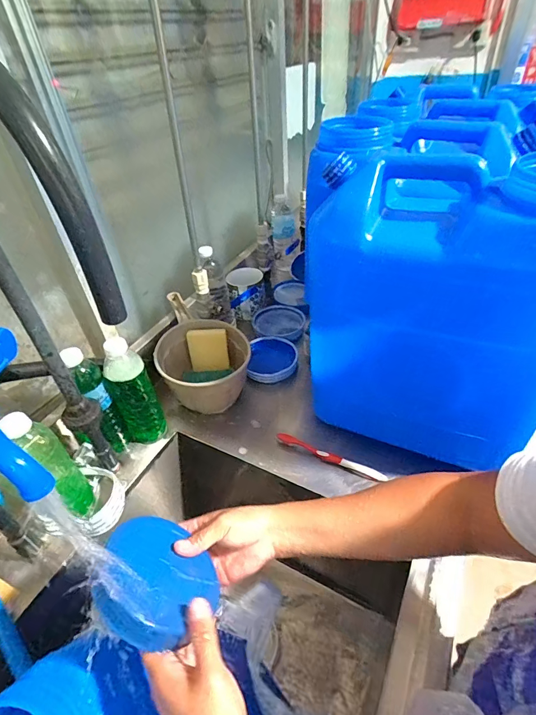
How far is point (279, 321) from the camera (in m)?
0.880
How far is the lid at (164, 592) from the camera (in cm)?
35.6
